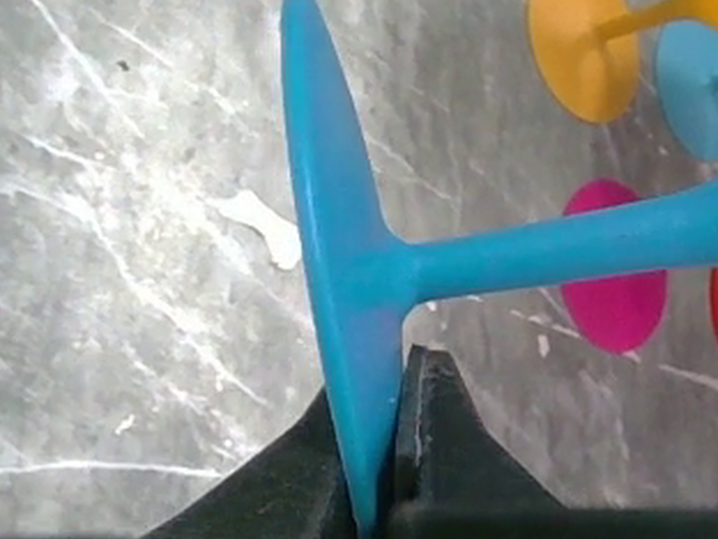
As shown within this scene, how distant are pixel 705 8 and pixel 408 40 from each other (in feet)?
0.371

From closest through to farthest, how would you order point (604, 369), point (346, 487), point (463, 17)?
point (346, 487) < point (463, 17) < point (604, 369)

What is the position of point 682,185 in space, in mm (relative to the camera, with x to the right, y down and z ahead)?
(155, -40, 467)

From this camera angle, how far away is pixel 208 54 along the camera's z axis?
1.027 feet

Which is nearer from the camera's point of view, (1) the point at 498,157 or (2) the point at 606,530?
(2) the point at 606,530

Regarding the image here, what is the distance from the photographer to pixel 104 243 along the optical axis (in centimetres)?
28.6

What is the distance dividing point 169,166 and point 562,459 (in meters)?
0.195

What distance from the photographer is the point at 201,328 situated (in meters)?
0.302

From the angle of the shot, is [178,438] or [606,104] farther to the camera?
[606,104]

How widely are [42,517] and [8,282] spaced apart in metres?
0.062

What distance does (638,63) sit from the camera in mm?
456

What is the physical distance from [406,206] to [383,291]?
235 mm

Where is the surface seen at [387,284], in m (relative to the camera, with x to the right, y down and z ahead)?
(0.004, 0.002, 0.125)

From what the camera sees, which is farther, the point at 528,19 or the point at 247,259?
the point at 528,19

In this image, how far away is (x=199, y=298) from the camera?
0.302 m

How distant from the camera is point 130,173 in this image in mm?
293

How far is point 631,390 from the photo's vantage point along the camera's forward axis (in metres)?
0.425

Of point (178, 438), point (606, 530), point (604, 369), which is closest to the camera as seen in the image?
point (606, 530)

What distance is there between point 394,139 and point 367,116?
0.014 m

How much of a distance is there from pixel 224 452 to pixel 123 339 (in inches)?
1.81

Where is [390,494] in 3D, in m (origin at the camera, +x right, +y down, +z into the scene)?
(0.003, 0.021, 0.096)

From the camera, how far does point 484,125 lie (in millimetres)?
386

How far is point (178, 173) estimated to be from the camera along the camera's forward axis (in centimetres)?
30.2
